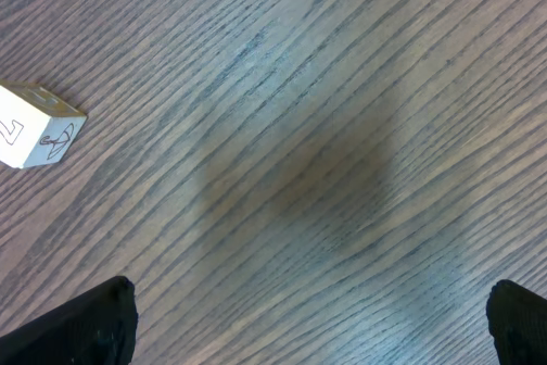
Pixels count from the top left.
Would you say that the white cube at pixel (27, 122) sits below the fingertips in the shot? no
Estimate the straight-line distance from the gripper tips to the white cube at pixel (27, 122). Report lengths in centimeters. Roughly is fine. ~16 centimeters
